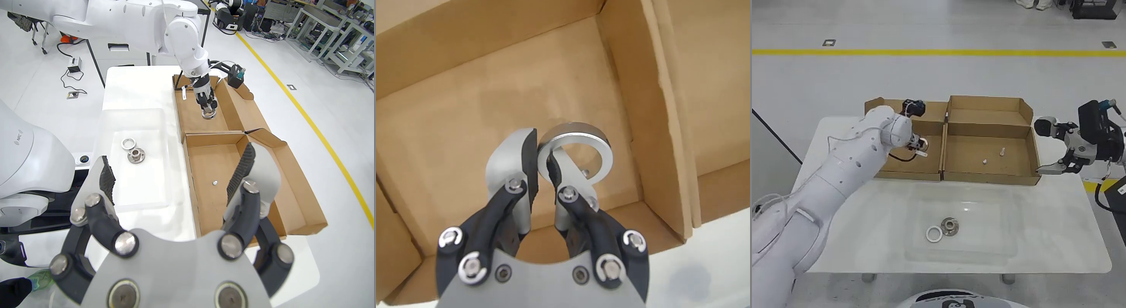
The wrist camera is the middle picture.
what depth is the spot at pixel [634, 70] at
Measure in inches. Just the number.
5.8

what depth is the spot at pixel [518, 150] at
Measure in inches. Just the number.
4.1

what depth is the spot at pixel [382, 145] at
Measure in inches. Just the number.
7.0

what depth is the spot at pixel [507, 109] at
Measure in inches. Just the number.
7.2

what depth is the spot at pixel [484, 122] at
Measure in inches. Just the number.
7.2

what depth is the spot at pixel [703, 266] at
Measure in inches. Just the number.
10.6

